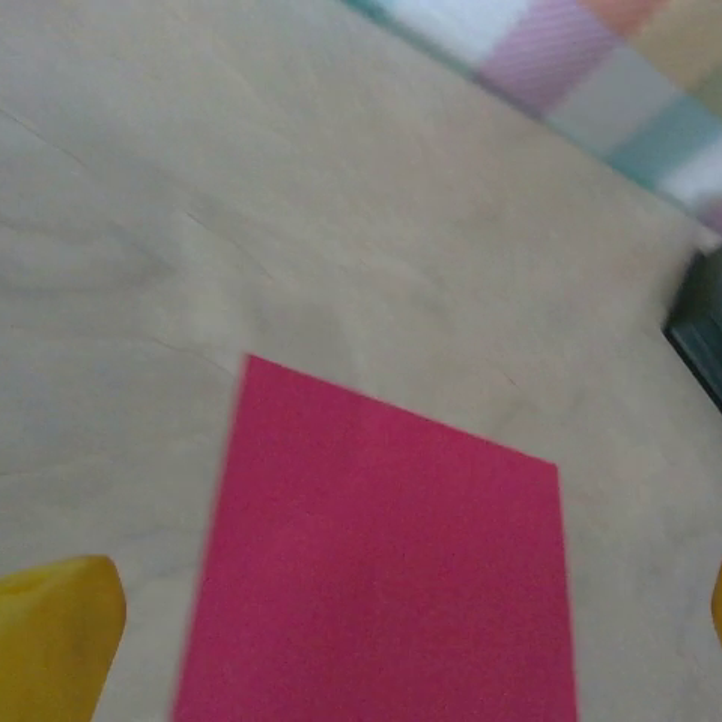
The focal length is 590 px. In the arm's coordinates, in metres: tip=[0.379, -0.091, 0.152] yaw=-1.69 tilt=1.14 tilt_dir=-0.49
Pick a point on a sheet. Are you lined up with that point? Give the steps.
Sheet: at (390, 557)
Spot straight below the gripper: (154, 656)
Offset right in the picture ~ 0.088 m
Offset up in the picture ~ 0.043 m
Picture right, in the arm's axes = (cos(yaw), sin(yaw)) = (cos(-1.69), sin(-1.69)) = (-0.119, -0.993)
Picture up, in the arm's axes = (-sin(yaw), cos(yaw)) = (0.993, -0.119)
Move = offset right * picture right + offset up * picture up = 0.088 * (-0.119, -0.993) + 0.043 * (0.993, -0.119) = (0.032, -0.093) m
Target = tip + move = (0.379, -0.091) + (0.032, -0.093) = (0.411, -0.184) m
Distance to move = sqrt(0.032**2 + (-0.093)**2) = 0.098 m
Lined up (within 0.02 m)? 0.098 >= 0.02, so no
